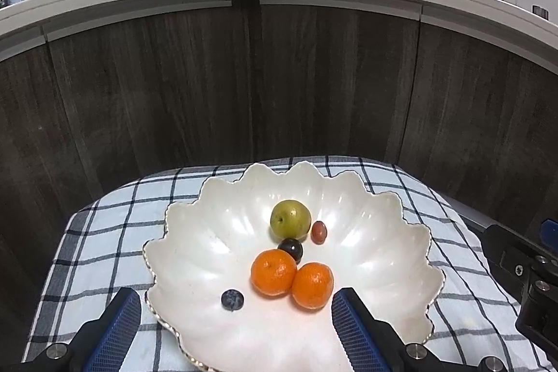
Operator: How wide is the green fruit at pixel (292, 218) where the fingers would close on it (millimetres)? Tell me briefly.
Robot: The green fruit at pixel (292, 218): about 47 millimeters.
